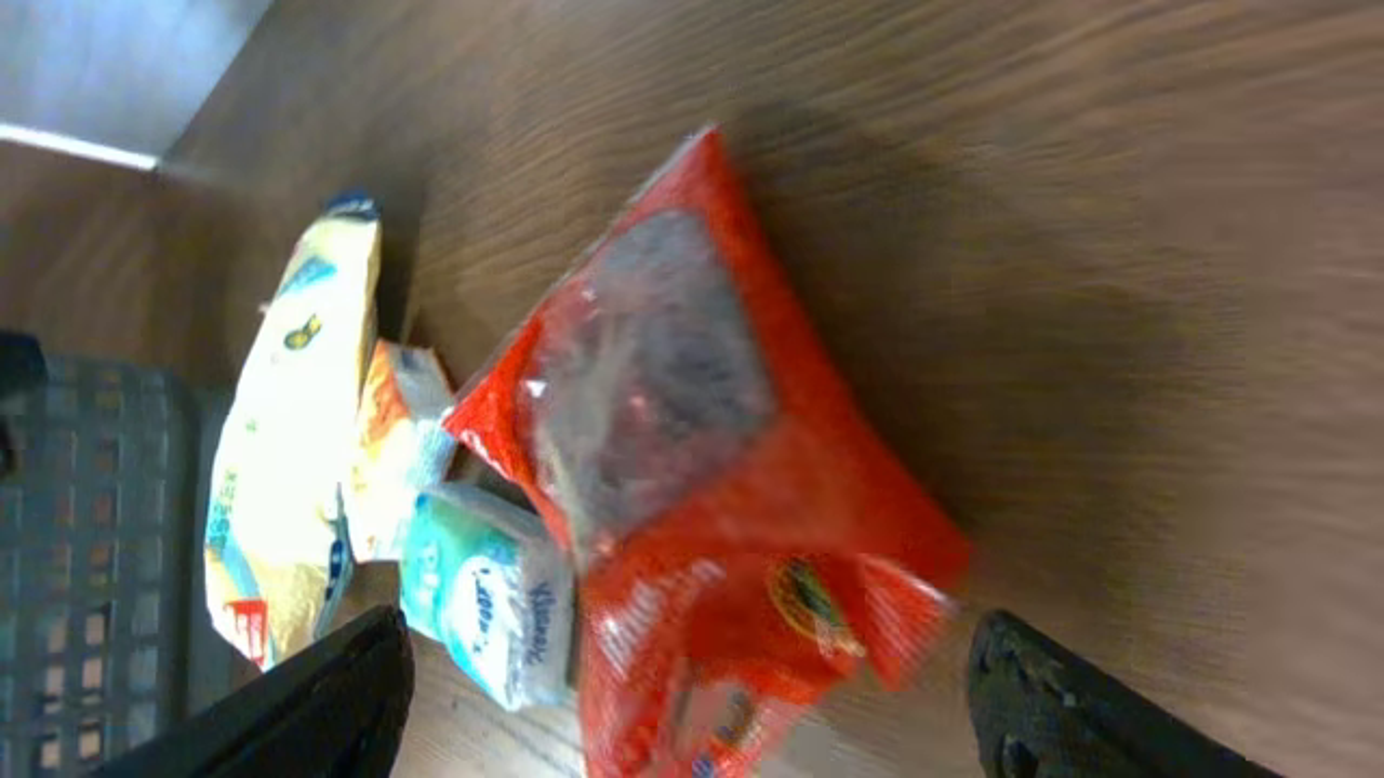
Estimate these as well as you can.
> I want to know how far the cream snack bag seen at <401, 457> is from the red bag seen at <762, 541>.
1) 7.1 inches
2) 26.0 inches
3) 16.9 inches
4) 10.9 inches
1
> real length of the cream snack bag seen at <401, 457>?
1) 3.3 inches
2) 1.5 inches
1
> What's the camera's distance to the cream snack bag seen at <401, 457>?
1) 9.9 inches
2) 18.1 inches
1
